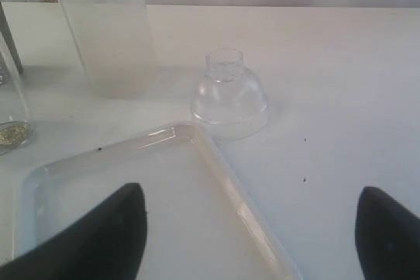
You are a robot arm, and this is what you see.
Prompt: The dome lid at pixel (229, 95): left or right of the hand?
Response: Left.

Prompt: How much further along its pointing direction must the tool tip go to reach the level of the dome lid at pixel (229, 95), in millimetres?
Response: Approx. 275 millimetres.

